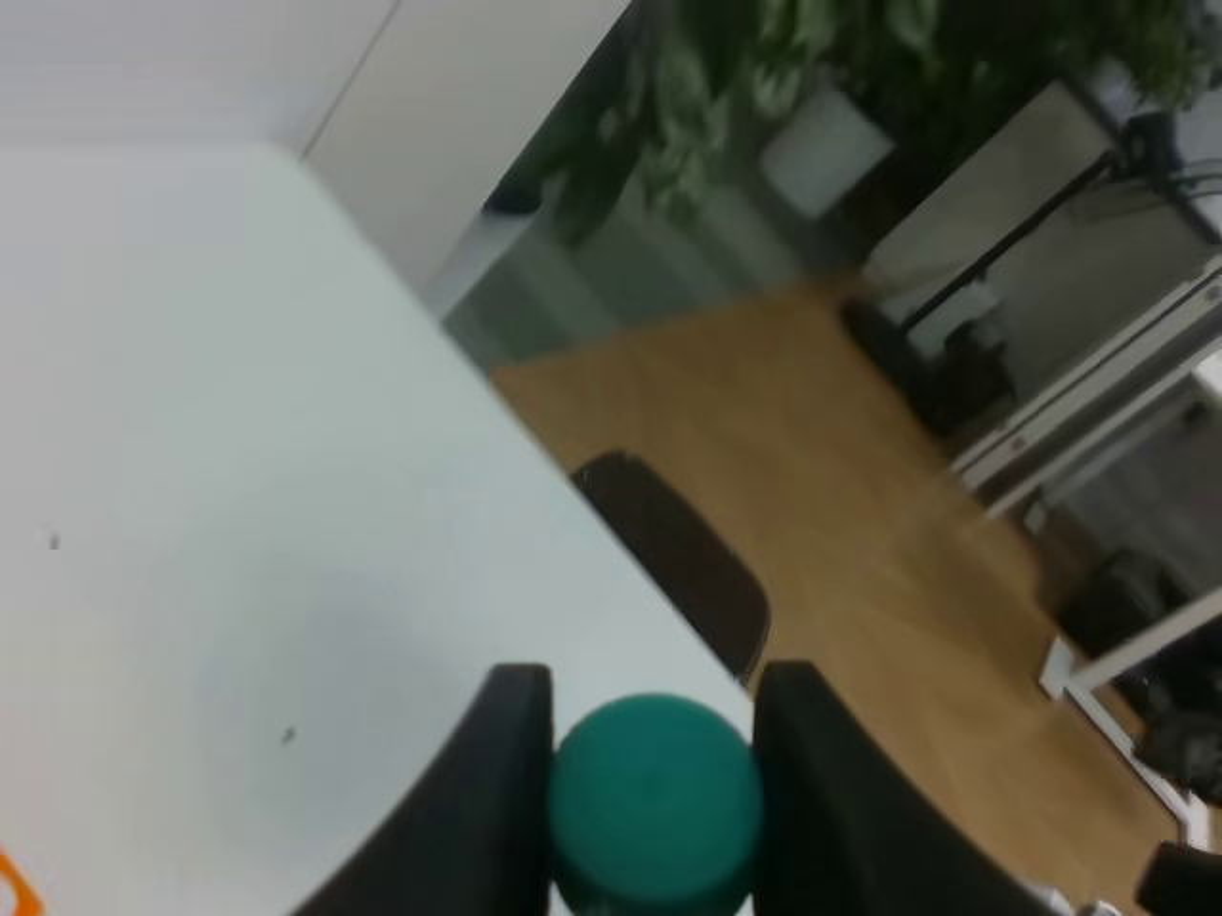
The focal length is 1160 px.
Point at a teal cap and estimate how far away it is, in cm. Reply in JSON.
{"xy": [655, 796], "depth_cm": 10.2}
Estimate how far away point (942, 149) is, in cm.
390.3
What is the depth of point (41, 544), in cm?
48.8
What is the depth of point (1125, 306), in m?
3.723
